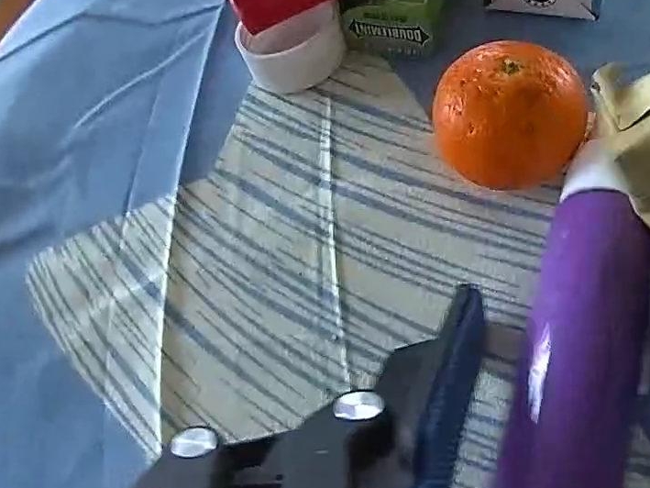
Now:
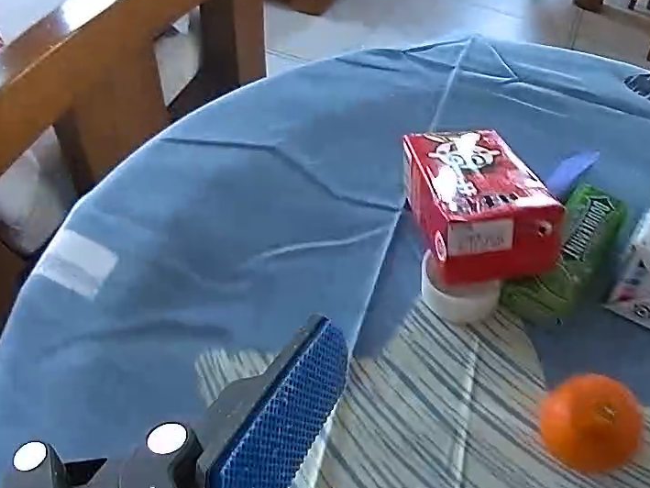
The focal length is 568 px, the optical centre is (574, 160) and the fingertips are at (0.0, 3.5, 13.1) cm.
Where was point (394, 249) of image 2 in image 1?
[218, 47]
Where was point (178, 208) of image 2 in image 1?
out of view
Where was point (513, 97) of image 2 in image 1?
out of view
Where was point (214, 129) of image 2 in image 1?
[30, 30]
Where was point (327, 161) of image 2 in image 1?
out of view
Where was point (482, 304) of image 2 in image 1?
[318, 50]
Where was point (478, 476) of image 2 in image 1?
[361, 283]
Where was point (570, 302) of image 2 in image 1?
[432, 5]
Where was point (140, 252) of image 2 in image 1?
out of view
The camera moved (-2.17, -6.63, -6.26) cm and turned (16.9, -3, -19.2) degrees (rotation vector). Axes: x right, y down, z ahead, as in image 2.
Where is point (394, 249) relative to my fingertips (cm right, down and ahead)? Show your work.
Match in image 1: (218, 47)
Lens distortion: too large to triangulate
Depth ≈ 24.3 cm
Right of the camera ≈ -8.0 cm
Down from the camera ≈ 4.0 cm
Offset = (right, down, depth) − fingertips = (-8.0, 4.0, 24.3) − (0.0, 3.5, 13.1) = (-8.0, 0.5, 11.2) cm
Is that point where the fingertips would close? no
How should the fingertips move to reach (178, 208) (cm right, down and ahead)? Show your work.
Match in image 1: out of view, so can't triangulate
Depth ≈ 21.3 cm
Right of the camera ≈ -18.1 cm
Down from the camera ≈ 2.2 cm
Offset = (right, down, depth) − fingertips = (-18.1, 2.2, 21.3) − (0.0, 3.5, 13.1) = (-18.1, -1.3, 8.2) cm
Is that point where the fingertips would close? no
